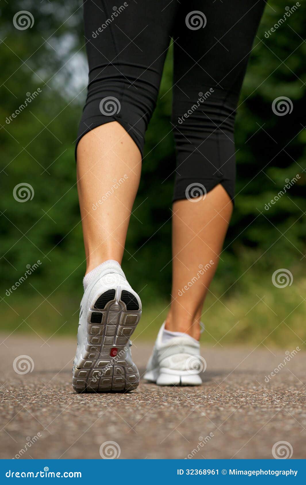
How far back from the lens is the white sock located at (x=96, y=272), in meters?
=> 1.317 meters, roughly.
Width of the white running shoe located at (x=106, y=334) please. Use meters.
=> 0.078 meters or so.
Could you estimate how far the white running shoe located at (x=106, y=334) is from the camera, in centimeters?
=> It's 129.9 centimeters away.
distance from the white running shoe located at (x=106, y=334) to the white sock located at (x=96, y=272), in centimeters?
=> It's about 9.7 centimeters.
